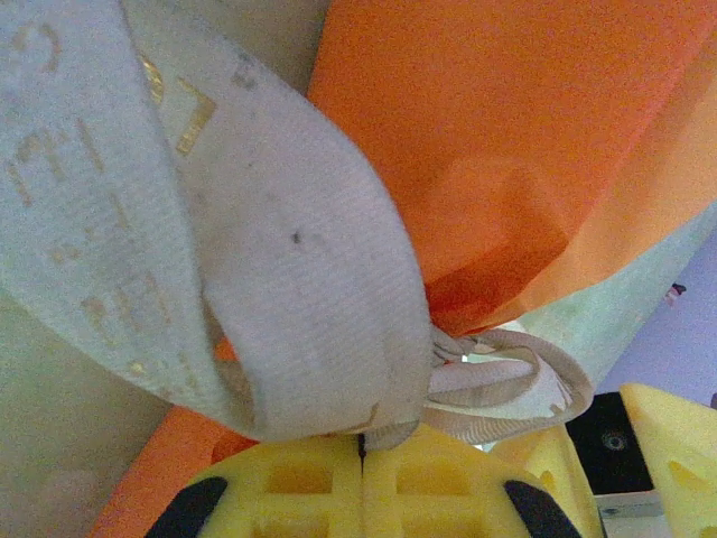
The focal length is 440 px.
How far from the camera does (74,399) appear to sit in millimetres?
101

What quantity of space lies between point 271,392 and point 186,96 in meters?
0.04

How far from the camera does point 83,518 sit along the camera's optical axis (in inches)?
4.74

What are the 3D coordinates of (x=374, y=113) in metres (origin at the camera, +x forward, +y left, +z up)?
(0.081, -0.003, 0.029)

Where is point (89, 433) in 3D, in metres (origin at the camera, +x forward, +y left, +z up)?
(0.108, 0.067, -0.041)

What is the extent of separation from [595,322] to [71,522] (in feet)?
1.16

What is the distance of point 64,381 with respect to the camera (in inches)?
3.83

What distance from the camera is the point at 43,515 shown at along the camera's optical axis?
0.11 meters

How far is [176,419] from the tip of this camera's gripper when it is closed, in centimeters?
5.3

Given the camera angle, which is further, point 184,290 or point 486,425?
point 486,425

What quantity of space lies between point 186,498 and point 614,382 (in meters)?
0.59

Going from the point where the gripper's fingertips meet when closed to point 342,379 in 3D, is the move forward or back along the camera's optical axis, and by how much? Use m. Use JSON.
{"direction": "back", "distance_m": 0.035}

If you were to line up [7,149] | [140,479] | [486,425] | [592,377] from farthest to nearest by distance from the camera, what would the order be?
[592,377]
[140,479]
[486,425]
[7,149]

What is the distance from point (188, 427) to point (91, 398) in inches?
0.93

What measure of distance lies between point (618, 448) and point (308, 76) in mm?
181

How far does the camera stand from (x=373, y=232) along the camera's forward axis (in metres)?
0.06

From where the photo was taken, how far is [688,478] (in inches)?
3.41

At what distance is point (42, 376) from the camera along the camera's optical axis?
0.09 metres

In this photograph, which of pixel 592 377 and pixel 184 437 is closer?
pixel 184 437

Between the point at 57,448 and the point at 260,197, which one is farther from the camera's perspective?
the point at 57,448

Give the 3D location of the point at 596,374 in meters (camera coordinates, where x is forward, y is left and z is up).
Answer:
(0.452, -0.246, -0.110)

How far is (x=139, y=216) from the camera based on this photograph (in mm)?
53

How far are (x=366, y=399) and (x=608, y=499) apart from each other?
0.16 m

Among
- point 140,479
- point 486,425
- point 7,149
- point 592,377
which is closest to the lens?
point 7,149

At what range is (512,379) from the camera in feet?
0.31

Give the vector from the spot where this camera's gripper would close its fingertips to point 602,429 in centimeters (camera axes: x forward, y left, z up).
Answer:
(8.8, -10.1, -3.8)

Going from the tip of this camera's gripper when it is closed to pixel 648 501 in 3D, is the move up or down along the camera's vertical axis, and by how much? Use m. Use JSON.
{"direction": "down", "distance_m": 0.057}
